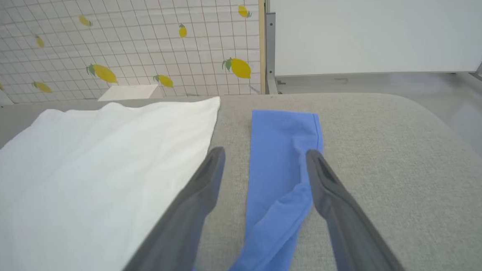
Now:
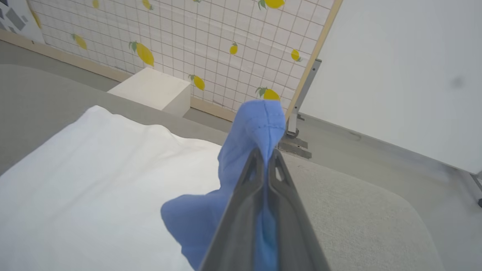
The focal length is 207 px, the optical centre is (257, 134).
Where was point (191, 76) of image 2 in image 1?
[155, 77]
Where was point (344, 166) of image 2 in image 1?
hidden
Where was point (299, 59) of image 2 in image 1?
[249, 14]
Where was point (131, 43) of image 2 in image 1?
[88, 68]
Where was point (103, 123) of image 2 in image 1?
[55, 120]
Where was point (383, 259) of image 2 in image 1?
[384, 141]
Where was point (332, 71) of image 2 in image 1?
[289, 19]
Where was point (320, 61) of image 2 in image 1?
[273, 13]
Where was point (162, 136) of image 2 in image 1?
[115, 110]
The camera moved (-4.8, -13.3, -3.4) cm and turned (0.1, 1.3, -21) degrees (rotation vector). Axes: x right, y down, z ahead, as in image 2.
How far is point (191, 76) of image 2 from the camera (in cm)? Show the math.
Same point in image 1: (155, 77)
Lens distortion: small
With the camera's turn undone = (155, 77) rotated by (-0.1, -1.3, 21) degrees = (177, 43)
Parallax in y = 43 - 76 = -33 px
Pixels from centre = 43 - 134 = -91 px
Depth = (focal length · move down - pixels from centre · move ahead) / parallax = (207 · (-13.3) - (-91) · (-3.4)) / (-33) = (-2753.1 - 309.4) / (-33) = -3062.5 / (-33) = 92.8 cm
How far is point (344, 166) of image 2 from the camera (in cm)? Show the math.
Same point in image 1: hidden, so can't triangulate
Depth by eye ≈ 101.1 cm
